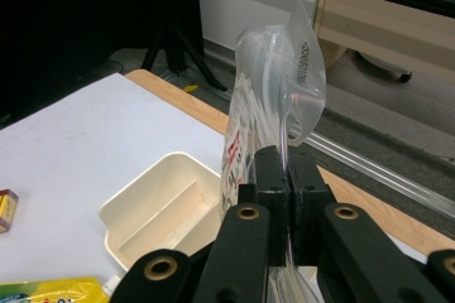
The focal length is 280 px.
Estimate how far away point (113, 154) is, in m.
0.477
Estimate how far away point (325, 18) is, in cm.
127.2
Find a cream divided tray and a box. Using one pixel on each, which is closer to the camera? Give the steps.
Cream divided tray: at (161, 215), depth ~ 34.2 cm
Box: at (3, 198), depth ~ 39.0 cm
Depths: 34.2 < 39.0
Closer to the camera: cream divided tray
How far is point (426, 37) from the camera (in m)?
1.073
